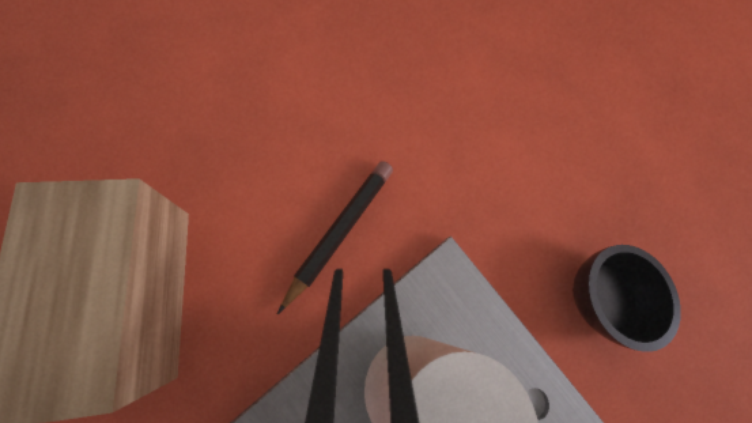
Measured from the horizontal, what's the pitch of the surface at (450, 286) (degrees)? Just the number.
0
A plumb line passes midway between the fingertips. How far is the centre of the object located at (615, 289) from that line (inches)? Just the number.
5.8
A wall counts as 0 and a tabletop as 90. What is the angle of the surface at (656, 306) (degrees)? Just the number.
15
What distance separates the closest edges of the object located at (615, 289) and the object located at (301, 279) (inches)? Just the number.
4.6
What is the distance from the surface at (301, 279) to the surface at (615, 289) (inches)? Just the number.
7.0
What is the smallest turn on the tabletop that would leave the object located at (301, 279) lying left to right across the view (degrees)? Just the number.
56
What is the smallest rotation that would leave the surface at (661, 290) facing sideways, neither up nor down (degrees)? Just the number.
9
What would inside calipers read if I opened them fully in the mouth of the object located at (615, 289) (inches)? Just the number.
1.8
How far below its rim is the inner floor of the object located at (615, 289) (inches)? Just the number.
0.7
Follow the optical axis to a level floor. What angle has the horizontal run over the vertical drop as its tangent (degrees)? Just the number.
18
